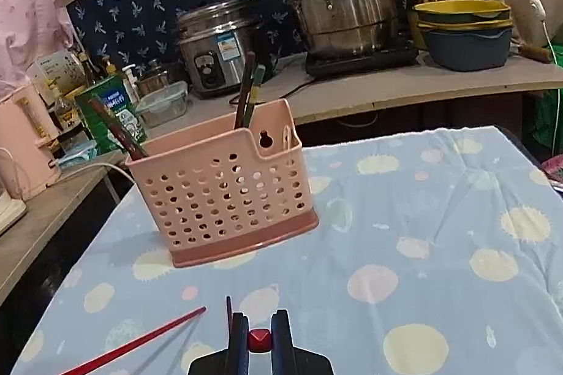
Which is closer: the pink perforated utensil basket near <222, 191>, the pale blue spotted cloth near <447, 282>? the pale blue spotted cloth
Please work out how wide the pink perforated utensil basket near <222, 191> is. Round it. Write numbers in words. eighteen centimetres
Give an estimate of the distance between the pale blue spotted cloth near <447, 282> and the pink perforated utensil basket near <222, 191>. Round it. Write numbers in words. twenty-five centimetres
